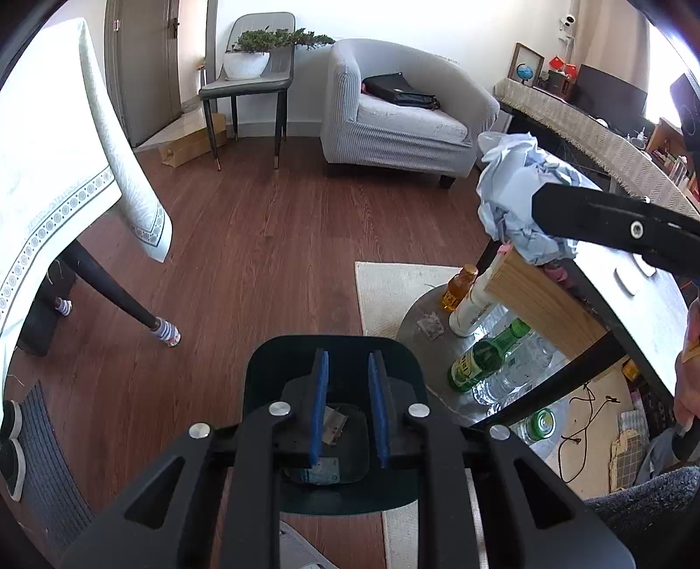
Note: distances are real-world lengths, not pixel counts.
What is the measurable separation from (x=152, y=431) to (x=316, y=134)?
1.64 m

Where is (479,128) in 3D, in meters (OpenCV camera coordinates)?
(0.553, -0.675, 0.880)

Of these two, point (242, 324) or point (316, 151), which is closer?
point (242, 324)

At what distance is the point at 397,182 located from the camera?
1183mm

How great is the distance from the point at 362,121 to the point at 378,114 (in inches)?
2.69

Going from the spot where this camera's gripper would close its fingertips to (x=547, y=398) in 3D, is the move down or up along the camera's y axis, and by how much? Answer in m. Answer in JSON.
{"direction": "down", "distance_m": 0.080}

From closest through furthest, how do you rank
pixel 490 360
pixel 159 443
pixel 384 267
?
pixel 490 360 < pixel 159 443 < pixel 384 267

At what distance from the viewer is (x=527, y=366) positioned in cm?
33.2

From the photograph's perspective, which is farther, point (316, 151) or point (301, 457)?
point (316, 151)

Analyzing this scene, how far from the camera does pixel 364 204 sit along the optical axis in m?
1.03

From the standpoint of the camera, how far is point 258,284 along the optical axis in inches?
28.67

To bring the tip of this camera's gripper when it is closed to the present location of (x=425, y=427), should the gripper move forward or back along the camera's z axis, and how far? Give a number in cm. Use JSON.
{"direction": "back", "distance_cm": 5.9}

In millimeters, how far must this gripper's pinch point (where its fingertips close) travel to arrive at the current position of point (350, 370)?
308

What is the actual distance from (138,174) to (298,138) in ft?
4.46

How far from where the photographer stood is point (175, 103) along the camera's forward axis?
1.62 meters

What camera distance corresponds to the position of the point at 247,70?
840mm

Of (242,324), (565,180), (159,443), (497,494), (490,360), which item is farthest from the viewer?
(242,324)

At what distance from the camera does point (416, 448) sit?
6.8 centimetres

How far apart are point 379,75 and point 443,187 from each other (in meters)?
0.68

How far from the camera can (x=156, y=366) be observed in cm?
53.0

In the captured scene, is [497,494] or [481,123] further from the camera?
[481,123]

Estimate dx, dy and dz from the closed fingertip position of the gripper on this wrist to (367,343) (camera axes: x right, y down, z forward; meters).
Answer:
(0.026, 0.037, 0.224)

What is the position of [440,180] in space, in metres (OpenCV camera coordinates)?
(0.465, -0.545, 1.211)

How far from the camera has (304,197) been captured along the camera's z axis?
1016 millimetres

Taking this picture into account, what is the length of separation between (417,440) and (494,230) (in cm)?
8.7

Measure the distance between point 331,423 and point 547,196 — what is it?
550 mm

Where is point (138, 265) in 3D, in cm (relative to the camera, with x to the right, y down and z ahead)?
(-71.1, -8.4, 71.0)
